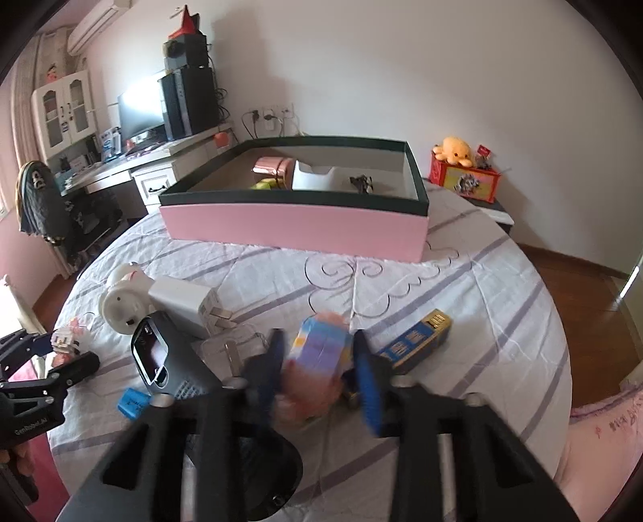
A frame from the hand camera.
For the log: distance between the small screen at pixel (157,353) and the blue-and-gold oblong box at pixel (416,341)? Tell me briefly.
Close to 15cm.

Tell me how far into the scene the blue-and-gold oblong box at pixel (416,341) sits, measured from the camera. Answer in a sentence.
The blue-and-gold oblong box at pixel (416,341) sits about 13cm away.

Tell me: the spot at pixel (338,75) or the small screen at pixel (157,353), which is nearer the camera? Answer in a sentence.
The small screen at pixel (157,353) is closer to the camera.

Find the depth of the white plug adapter at pixel (185,303). Answer in a sentence.
Its depth is about 14cm.

Tell me which of the spot at pixel (392,249) and the spot at pixel (479,305) is more distant from the lens. Answer in a sentence.
The spot at pixel (392,249) is further away.

Need depth of the spot at pixel (294,121) from the camera. Answer in a sentence.
That's 112cm.

How much more distant from the viewpoint is the spot at pixel (166,176) than the spot at pixel (118,270)? Tell me briefly.
71cm behind.

